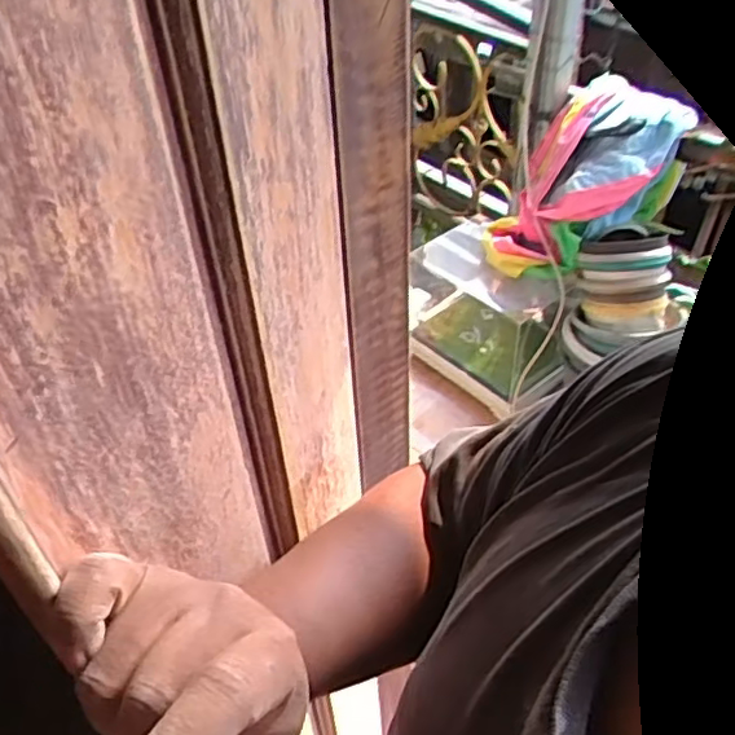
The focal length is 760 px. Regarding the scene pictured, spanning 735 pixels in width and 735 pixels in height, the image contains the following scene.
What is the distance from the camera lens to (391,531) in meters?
0.440

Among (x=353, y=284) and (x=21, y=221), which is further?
(x=353, y=284)

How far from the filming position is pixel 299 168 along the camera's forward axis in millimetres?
357

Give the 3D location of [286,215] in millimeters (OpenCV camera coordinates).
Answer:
(-38, -72, 356)

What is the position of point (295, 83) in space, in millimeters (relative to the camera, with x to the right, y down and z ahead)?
(-32, -126, 335)

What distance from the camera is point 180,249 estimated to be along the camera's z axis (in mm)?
290

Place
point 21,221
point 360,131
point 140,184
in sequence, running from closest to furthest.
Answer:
point 21,221
point 140,184
point 360,131

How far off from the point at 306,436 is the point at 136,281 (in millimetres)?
198

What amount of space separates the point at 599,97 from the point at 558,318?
21.11 inches

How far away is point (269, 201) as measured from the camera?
1.100 ft

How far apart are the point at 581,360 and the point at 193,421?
5.045 feet

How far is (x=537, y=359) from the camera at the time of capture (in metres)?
1.833

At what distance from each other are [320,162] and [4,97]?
0.635 feet

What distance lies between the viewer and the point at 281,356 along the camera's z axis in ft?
1.271

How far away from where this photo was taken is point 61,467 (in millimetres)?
256

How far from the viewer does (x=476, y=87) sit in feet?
7.075

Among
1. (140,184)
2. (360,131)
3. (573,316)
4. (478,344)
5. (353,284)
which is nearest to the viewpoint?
(140,184)

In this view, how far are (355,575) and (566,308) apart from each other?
4.827ft

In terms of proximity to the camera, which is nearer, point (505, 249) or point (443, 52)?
point (505, 249)

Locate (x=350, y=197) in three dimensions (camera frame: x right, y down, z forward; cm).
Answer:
(-1.1, -10.4, 46.0)

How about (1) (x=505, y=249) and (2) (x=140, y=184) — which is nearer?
(2) (x=140, y=184)

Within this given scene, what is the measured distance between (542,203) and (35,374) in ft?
5.463

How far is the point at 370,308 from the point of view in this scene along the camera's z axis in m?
0.533
